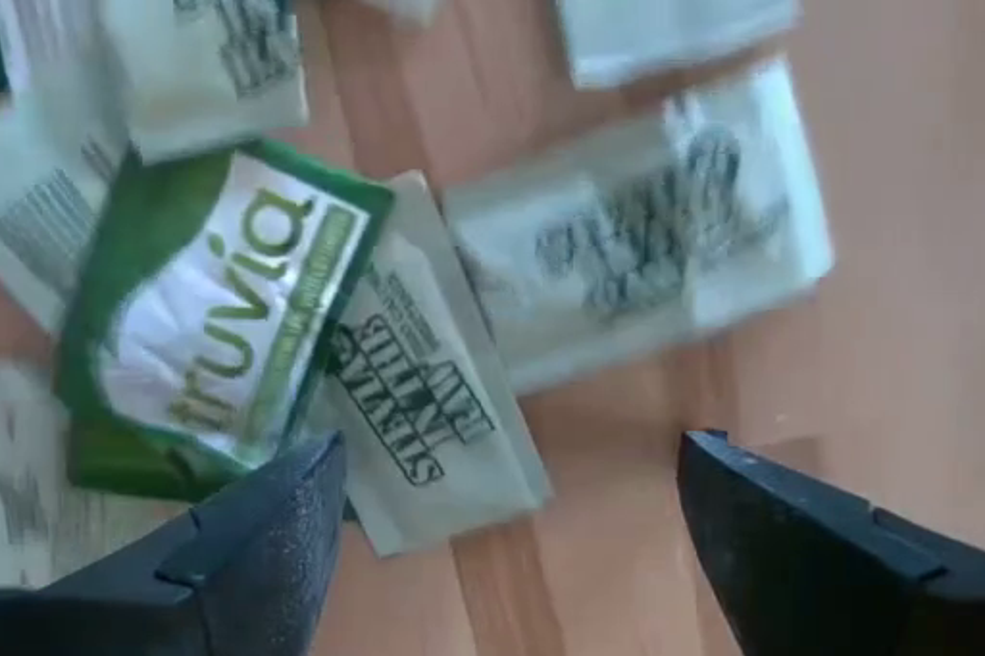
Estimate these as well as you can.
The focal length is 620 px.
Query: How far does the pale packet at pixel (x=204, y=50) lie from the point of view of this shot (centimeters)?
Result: 9.2 centimeters
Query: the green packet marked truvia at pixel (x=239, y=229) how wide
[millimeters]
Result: 39 millimeters
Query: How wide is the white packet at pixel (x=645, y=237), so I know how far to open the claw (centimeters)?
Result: 3.6 centimeters
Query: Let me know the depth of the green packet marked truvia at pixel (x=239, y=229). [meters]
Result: 0.096 meters
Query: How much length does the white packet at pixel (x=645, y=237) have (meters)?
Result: 0.056 meters
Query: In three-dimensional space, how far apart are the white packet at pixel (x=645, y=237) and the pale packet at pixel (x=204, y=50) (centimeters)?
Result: 7.3 centimeters
